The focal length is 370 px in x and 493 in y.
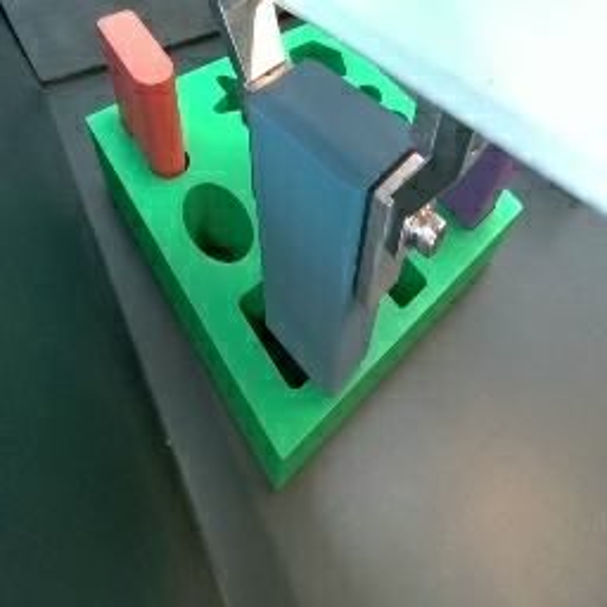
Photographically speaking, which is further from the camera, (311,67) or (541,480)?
(541,480)

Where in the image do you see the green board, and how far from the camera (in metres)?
(304, 420), 0.186 metres

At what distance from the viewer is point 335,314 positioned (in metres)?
0.15

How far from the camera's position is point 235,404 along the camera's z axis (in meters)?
0.21

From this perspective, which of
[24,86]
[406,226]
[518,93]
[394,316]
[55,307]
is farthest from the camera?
[24,86]

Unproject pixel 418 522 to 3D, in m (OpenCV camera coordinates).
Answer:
(0.073, 0.097, 0.219)

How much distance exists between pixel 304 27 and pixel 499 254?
0.772ft

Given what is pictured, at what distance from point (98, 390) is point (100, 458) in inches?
1.35

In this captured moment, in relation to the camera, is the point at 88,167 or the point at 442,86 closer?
the point at 442,86

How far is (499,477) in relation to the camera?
235 mm

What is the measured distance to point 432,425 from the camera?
246mm

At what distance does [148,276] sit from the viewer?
27.3 cm

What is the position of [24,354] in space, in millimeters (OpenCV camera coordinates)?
(-102, 14, 138)

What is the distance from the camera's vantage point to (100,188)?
305 millimetres

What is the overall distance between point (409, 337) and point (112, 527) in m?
0.18

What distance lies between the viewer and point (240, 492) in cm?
21.6

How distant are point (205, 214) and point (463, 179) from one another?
176 millimetres

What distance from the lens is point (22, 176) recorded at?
21.1 cm
